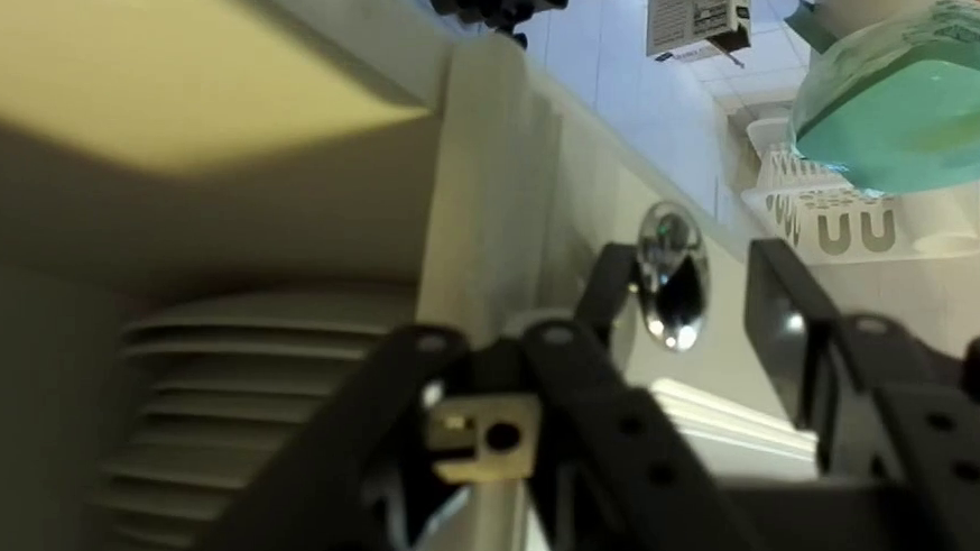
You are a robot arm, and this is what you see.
- In a horizontally flipped print of this photo, which half, left or right, should you tell a friend to check for the shiny metal knob?
- Left
- What sign is the shiny metal knob's horizontal offset from centre if leftward counts as positive, negative or positive?
- Negative
